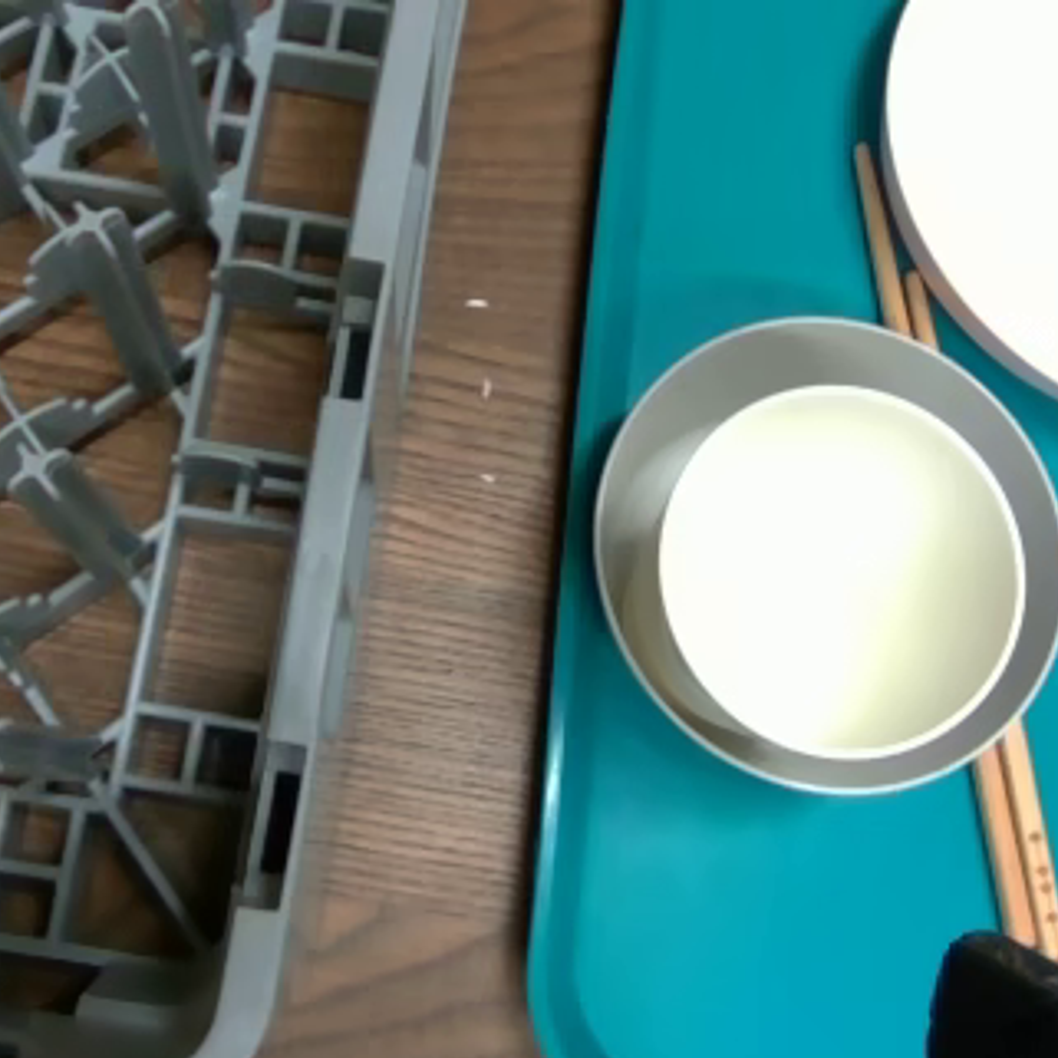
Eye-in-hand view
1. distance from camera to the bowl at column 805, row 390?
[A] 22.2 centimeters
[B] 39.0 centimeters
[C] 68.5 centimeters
[A]
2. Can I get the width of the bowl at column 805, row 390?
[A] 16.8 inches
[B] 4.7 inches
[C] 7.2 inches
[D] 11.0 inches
[B]
